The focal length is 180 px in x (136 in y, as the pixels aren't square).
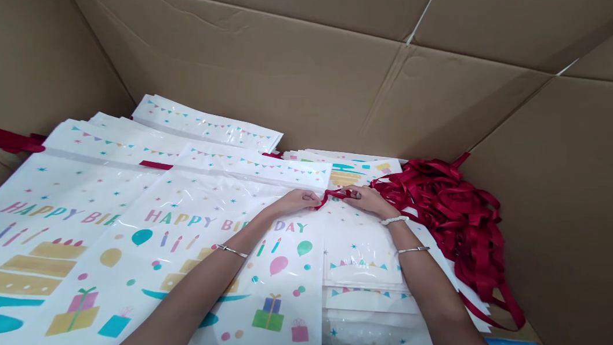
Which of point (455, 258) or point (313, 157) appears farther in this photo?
point (313, 157)

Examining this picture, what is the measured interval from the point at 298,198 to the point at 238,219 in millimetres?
149

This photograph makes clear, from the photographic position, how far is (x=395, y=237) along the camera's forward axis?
0.35 meters

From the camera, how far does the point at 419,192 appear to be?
20.00 inches

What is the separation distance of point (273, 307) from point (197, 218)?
0.876ft

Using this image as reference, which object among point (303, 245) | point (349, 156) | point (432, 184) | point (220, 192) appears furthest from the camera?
point (349, 156)

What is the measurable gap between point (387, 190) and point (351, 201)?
15.5cm

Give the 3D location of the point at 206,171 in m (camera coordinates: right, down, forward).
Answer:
(-0.241, -0.001, 0.459)

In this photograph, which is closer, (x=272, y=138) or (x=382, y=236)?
(x=382, y=236)

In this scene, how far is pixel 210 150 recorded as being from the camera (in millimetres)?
509

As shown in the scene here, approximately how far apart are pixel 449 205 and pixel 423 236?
165 mm

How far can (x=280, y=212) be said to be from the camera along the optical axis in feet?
1.20

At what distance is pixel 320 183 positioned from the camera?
0.48 m

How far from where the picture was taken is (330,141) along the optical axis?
641 mm

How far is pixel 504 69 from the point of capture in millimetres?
406

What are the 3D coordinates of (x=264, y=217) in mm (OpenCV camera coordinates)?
(-83, 118, 352)

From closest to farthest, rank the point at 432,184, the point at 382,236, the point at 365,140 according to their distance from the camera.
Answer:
the point at 382,236
the point at 432,184
the point at 365,140

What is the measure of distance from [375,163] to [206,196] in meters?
0.54

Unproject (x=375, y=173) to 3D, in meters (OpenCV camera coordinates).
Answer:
(0.237, 0.005, 0.610)

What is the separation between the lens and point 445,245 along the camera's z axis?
0.40 meters

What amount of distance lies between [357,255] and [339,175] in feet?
1.11

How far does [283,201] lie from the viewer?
38.8 centimetres

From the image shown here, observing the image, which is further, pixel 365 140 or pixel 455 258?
pixel 365 140
